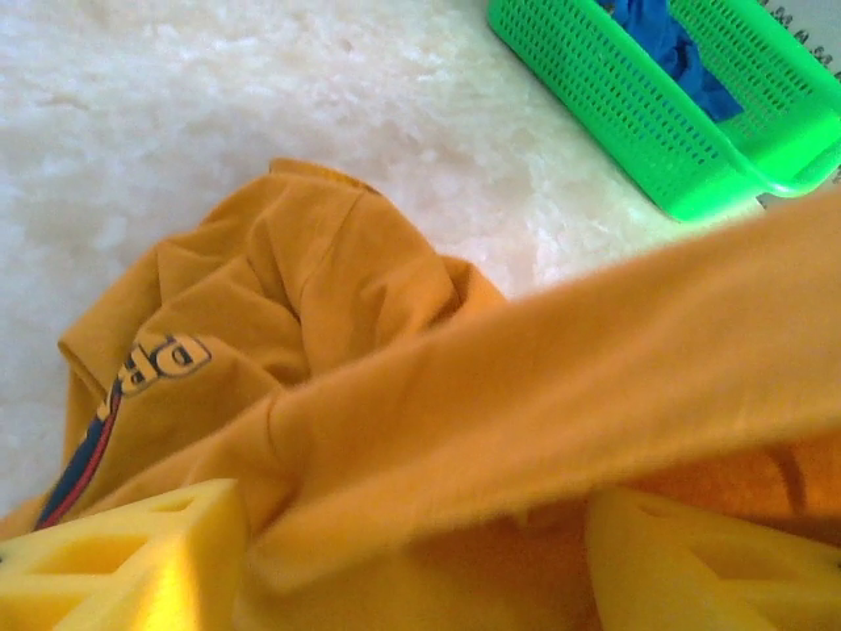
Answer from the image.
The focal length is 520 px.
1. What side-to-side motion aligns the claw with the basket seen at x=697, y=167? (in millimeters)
232 to the right
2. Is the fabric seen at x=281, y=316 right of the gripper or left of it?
left
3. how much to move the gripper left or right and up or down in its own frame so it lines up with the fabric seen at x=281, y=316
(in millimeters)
71 to the left, 46 down
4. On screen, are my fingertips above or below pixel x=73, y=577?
above
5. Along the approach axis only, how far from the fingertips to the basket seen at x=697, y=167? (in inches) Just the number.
14.5
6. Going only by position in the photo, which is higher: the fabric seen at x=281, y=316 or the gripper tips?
the fabric seen at x=281, y=316
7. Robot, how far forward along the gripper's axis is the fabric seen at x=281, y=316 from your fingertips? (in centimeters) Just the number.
17.7
